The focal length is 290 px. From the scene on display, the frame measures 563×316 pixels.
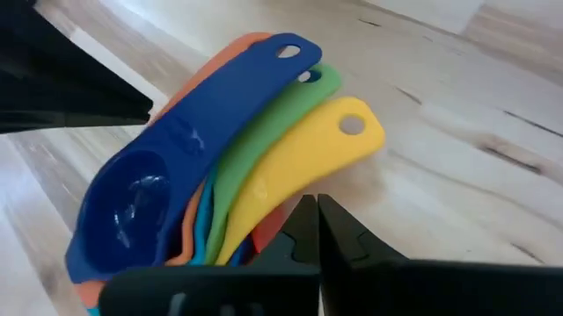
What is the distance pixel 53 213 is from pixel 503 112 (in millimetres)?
329

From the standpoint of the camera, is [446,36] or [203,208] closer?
[203,208]

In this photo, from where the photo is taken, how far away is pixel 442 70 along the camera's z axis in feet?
0.527

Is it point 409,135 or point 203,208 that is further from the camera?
point 409,135

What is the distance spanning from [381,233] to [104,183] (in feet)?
0.444

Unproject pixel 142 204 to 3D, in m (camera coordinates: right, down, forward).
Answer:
(-0.062, 0.020, 0.125)

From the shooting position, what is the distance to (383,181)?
0.156 meters

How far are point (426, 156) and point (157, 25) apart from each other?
250 mm

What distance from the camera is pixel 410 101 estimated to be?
162mm

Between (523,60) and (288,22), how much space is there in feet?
0.473

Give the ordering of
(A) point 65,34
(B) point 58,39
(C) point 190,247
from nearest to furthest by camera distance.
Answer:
(C) point 190,247 → (B) point 58,39 → (A) point 65,34

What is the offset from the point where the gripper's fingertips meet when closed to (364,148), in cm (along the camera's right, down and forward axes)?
(2.1, -2.3, 0.3)

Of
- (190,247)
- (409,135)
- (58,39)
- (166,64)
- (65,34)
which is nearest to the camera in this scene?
(190,247)

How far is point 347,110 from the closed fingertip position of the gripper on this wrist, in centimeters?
4.2

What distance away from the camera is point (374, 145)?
4.42 inches

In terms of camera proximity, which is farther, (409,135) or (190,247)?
(409,135)

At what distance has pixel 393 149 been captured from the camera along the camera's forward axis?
0.159 meters

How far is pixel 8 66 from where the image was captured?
118 millimetres

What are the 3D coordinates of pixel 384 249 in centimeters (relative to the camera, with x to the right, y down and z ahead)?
(2.3, 2.1, 6.6)

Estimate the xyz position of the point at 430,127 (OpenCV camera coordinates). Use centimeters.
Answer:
(7.9, -1.7, 15.5)

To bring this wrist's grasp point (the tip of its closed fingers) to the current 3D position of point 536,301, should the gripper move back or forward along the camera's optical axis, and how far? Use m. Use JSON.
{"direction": "back", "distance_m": 0.074}

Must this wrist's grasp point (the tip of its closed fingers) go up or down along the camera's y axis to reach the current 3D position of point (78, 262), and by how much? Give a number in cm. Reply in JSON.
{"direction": "down", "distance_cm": 2.3}

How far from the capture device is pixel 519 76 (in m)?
0.146

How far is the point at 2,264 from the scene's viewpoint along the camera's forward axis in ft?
0.800

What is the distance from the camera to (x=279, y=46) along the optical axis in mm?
122

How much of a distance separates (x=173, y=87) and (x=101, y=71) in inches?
3.74

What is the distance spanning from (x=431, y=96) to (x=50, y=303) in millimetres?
302
